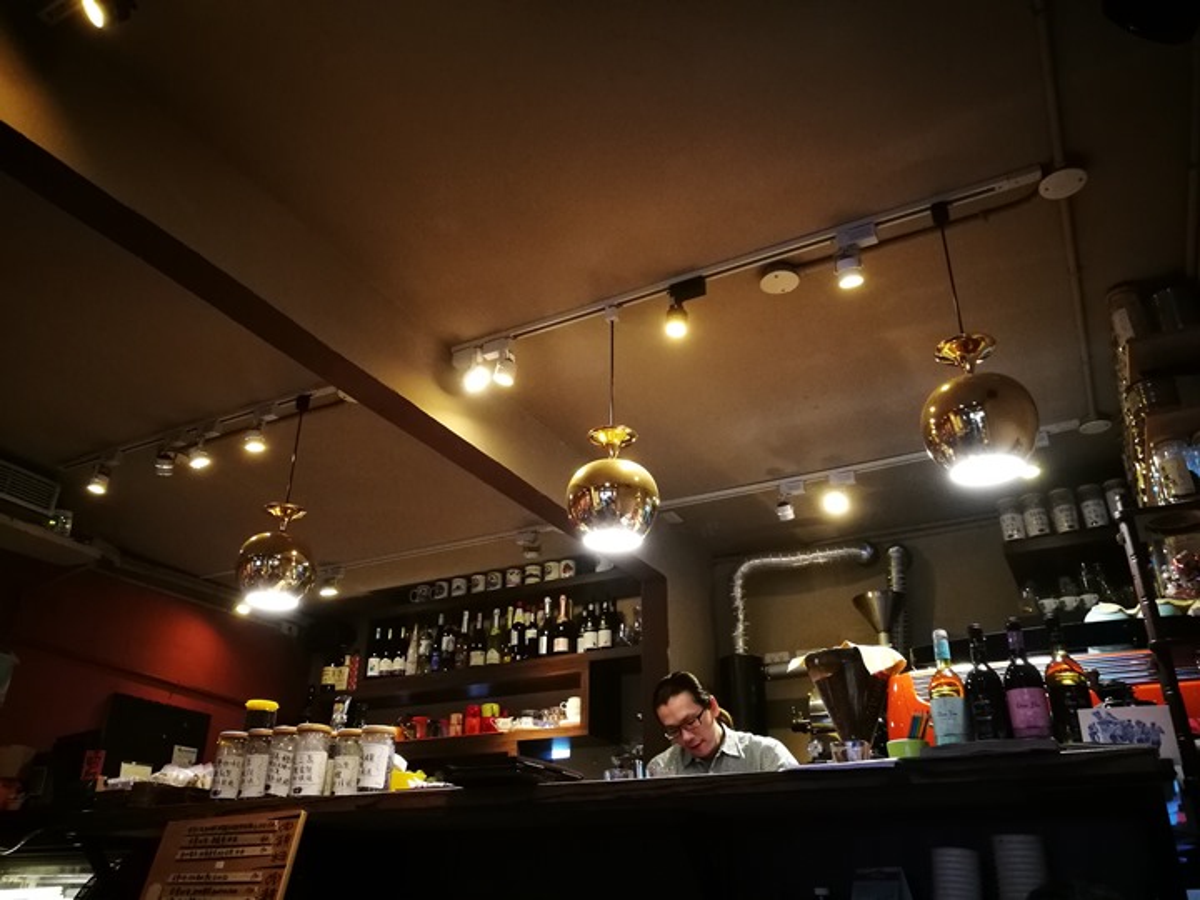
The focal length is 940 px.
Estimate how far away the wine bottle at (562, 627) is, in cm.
477.6
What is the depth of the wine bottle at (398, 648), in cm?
514.8
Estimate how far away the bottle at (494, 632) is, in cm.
514.7
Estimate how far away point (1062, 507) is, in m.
3.85
